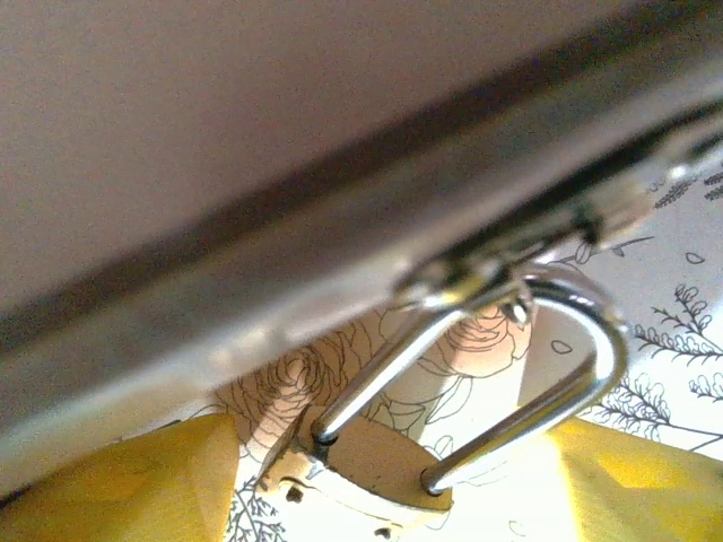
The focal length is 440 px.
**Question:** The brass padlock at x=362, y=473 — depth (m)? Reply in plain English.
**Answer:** The brass padlock at x=362, y=473 has a depth from the camera of 0.085m.

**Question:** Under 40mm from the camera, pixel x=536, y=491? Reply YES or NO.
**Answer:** NO

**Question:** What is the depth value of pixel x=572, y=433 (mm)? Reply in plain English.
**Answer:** Relative to the camera, pixel x=572, y=433 sits at a depth of 78mm.

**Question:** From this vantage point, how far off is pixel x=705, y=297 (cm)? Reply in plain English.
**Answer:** The distance between the lens and pixel x=705, y=297 is 10.0cm.

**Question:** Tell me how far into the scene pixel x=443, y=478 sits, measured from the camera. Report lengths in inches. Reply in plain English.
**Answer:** Measured from the camera, pixel x=443, y=478 is 3.4in away.

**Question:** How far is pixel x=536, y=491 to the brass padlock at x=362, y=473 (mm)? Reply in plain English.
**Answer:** Between pixel x=536, y=491 and the brass padlock at x=362, y=473, the distance is 33mm.

